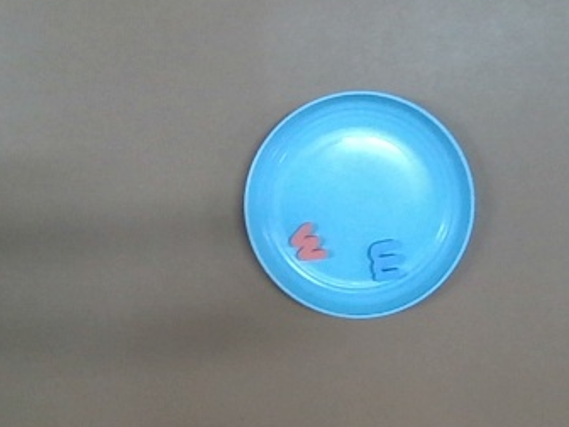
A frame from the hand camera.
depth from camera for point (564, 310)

59 centimetres

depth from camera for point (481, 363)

60 centimetres

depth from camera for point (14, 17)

58 centimetres

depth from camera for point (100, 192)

60 centimetres

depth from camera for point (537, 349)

59 centimetres

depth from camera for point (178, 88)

58 centimetres

